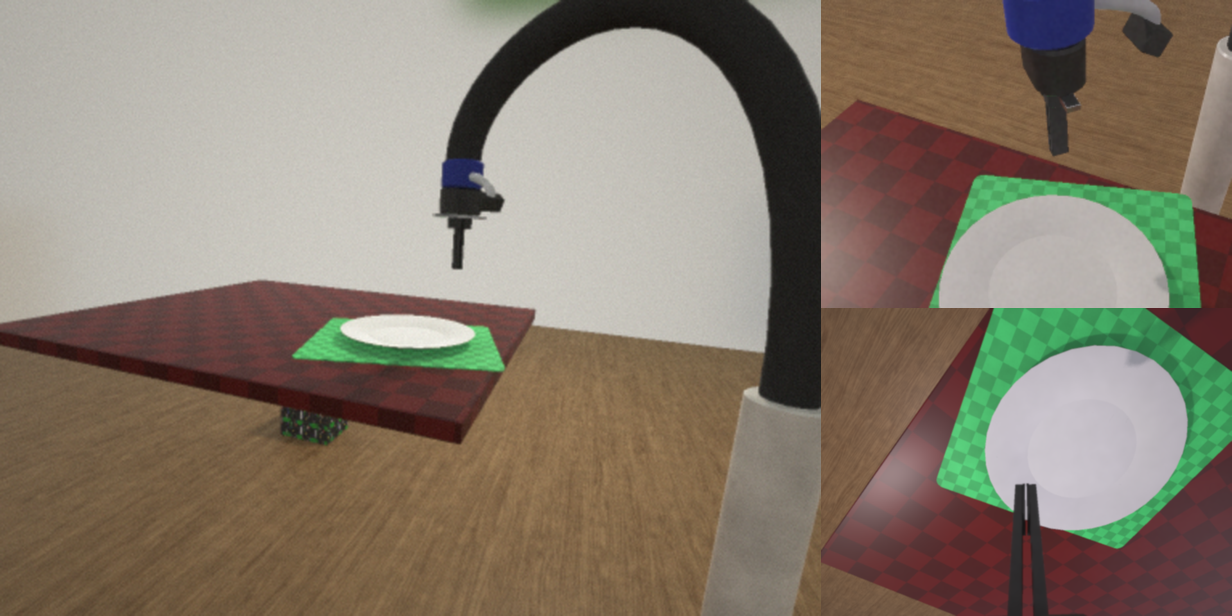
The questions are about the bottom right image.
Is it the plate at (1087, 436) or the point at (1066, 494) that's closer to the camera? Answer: The plate at (1087, 436).
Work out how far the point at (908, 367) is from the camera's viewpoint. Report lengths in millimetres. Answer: 1025 mm.
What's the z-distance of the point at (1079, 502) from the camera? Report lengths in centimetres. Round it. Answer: 28 cm.
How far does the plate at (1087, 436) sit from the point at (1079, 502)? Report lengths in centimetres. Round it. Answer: 10 cm.
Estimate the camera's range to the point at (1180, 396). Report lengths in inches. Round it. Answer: 8 in.
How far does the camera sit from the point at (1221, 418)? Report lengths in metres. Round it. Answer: 0.24 m.
